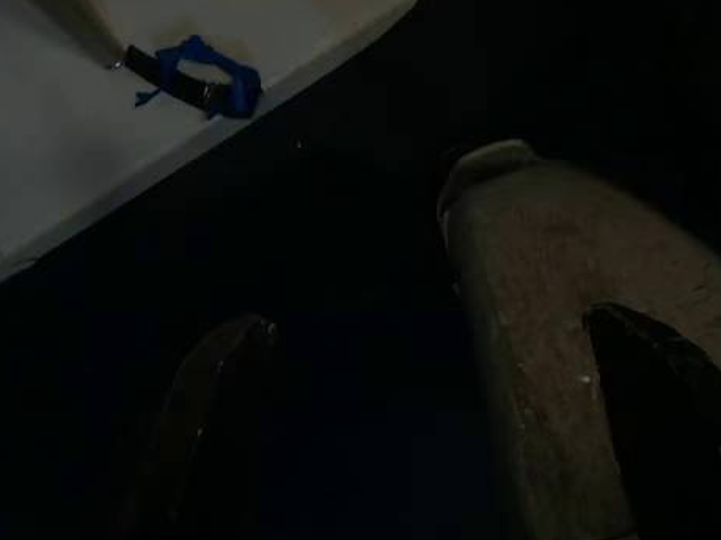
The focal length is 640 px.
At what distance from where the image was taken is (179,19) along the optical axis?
15.42 inches

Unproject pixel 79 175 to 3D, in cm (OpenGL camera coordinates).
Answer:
(-18.0, 6.1, -40.8)

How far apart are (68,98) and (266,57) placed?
126mm

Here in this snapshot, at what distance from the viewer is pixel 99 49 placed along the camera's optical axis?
15.30 inches

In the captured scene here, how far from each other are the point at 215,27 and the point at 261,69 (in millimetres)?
38

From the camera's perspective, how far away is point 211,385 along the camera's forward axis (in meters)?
0.084

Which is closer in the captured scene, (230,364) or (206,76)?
(230,364)

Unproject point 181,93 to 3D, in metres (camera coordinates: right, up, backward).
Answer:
(-0.113, 0.112, -0.401)

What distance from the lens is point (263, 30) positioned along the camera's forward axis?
1.311 feet

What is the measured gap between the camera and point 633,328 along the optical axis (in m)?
0.095

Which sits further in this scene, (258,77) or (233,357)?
(258,77)

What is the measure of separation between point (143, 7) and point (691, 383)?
395mm

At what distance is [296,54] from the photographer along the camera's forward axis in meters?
0.407

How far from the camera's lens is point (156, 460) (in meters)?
0.073

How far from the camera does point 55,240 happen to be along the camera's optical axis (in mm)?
423

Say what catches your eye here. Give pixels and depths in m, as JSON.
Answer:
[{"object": "small blue clip", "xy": [197, 80], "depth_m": 0.400}]

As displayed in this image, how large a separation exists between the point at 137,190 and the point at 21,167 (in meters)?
0.072
